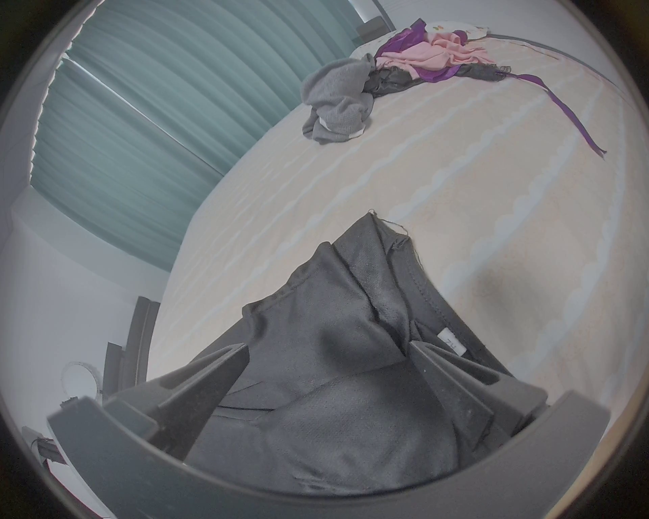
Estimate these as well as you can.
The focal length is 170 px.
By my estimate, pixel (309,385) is 11.6 centimetres from the camera.
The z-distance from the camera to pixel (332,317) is 12.9 centimetres.
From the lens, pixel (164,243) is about 160.4 centimetres away.
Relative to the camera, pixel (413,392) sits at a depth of 8.0 centimetres.
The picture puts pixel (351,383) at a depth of 10.1 centimetres.
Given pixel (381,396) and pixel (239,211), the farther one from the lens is pixel (239,211).
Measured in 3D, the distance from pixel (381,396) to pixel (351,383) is 2.2 centimetres.
